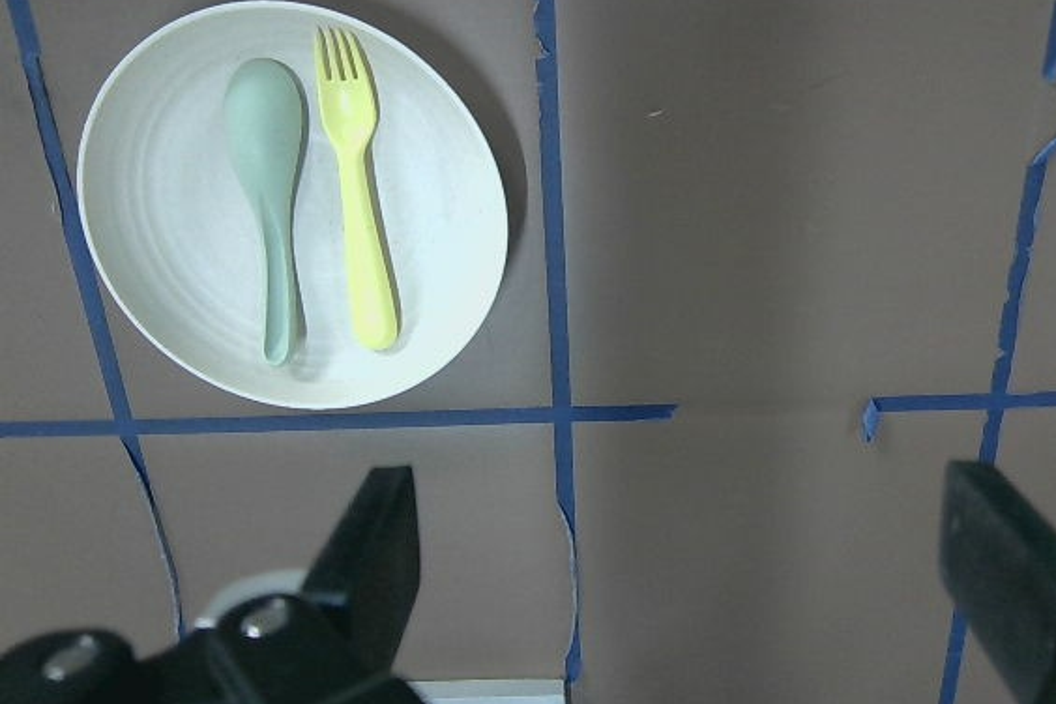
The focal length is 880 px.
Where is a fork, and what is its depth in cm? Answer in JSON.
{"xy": [356, 199], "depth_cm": 42.1}
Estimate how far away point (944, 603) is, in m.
0.528
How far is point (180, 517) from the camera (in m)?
0.498
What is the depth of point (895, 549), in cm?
51.3
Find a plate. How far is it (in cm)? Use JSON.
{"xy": [186, 199], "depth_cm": 42.8}
